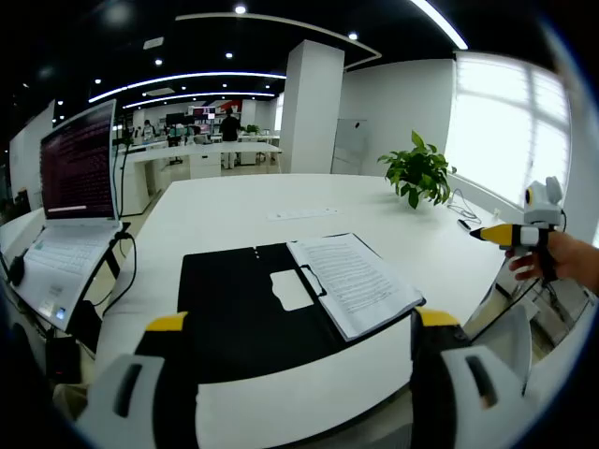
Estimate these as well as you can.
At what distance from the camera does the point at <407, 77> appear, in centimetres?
231.2 cm
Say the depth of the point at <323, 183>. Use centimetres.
121.2 cm
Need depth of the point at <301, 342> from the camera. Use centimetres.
27.1 cm
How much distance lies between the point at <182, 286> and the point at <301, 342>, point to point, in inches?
10.1 in
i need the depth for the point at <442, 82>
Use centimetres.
174.4 cm
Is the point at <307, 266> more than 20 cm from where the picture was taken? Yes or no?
Yes
